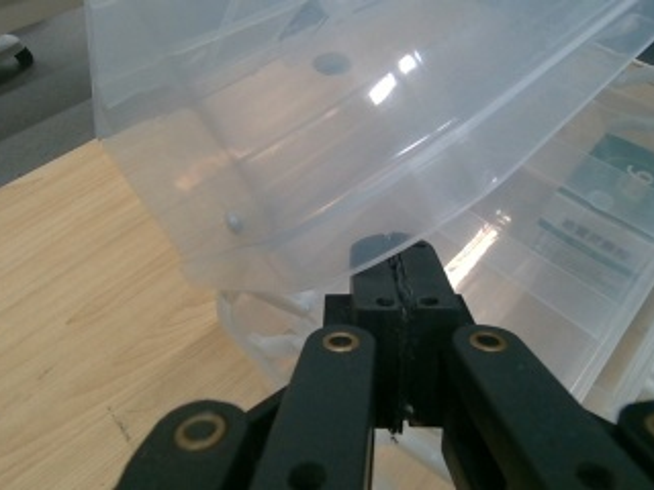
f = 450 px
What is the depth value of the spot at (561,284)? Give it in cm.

33.3 centimeters, roughly.

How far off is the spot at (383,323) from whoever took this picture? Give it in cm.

Close to 8.2 centimeters.

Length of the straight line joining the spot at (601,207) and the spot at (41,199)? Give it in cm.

Around 49.8 centimeters, point to point.

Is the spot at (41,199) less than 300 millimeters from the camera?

nope

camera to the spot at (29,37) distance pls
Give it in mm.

I'd say 1662 millimeters.

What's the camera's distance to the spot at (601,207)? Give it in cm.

37.1 centimeters from the camera.

